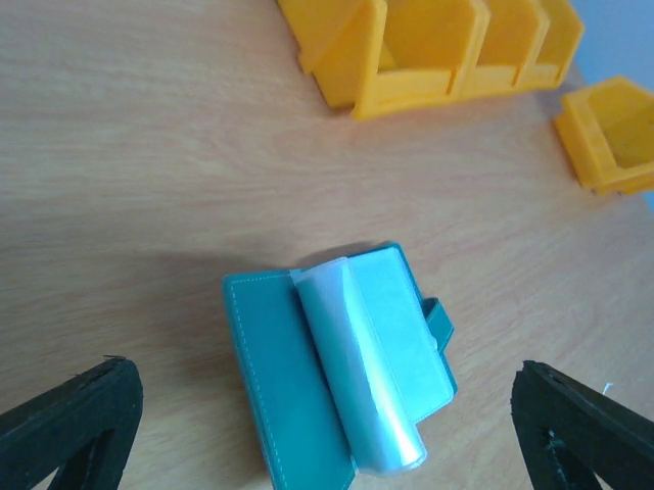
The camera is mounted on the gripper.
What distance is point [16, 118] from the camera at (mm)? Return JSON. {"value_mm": 172}
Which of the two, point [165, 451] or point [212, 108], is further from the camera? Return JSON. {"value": "point [212, 108]"}
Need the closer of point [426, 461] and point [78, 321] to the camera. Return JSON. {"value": "point [78, 321]"}
